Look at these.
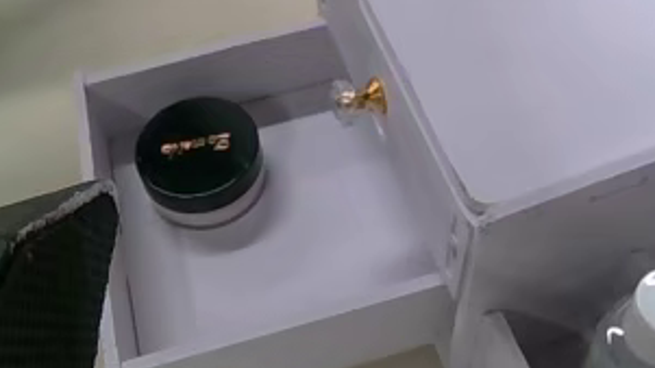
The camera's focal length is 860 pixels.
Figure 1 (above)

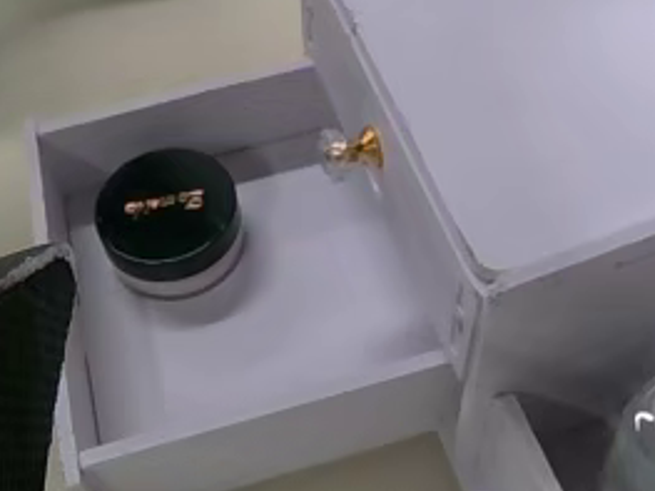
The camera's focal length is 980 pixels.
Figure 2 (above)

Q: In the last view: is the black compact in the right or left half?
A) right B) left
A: B)
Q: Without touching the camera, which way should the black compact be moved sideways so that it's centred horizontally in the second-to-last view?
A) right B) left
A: A)
